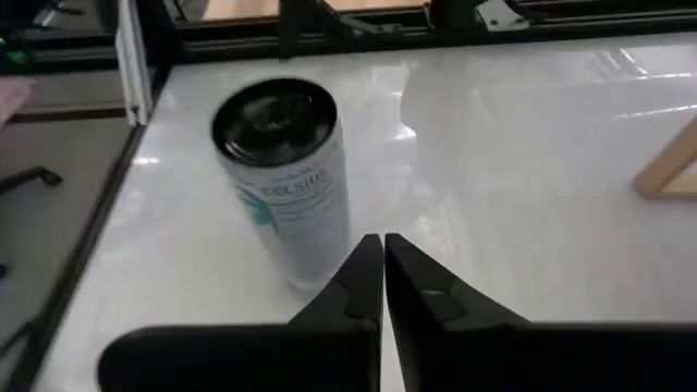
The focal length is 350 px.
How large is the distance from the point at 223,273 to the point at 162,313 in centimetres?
5.2

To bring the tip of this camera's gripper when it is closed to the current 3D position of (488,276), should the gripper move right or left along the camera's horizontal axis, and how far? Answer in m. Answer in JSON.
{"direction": "right", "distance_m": 0.098}

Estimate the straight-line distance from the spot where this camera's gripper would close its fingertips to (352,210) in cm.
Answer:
20.7

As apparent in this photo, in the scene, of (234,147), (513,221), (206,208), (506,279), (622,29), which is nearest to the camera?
(234,147)

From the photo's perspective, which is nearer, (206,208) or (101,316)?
(101,316)

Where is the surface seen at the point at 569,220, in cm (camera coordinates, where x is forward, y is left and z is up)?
(29.6, -18.5, -2.0)

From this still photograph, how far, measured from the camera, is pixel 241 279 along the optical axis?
0.930ft

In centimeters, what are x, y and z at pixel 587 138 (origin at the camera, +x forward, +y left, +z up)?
(34.8, -23.6, 5.7)

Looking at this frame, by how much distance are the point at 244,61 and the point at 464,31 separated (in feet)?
0.92

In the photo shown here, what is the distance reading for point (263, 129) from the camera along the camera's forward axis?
0.16 meters

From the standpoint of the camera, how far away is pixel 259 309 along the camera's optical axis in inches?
10.55

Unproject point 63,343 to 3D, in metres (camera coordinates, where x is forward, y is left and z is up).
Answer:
(0.261, 0.210, -0.109)

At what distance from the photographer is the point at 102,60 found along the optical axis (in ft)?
1.49

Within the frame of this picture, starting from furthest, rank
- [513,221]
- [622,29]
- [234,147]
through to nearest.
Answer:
[622,29] > [513,221] > [234,147]

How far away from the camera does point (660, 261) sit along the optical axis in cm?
27.1

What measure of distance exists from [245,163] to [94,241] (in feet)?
0.82

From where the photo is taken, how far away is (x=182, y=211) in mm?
326

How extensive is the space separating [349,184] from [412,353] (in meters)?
0.26

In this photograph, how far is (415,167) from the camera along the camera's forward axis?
341 mm

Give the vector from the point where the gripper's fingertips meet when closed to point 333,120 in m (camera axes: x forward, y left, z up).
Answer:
(0.048, 0.017, 0.052)

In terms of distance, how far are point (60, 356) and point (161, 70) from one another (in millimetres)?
337

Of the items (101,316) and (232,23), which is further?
(232,23)

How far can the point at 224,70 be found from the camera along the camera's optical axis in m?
0.45

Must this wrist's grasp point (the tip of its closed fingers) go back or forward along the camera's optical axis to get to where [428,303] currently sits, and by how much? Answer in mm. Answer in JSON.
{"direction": "back", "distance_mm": 43}

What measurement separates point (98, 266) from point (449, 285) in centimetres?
32.5

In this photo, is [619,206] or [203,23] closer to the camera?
[619,206]

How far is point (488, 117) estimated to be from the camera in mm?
373
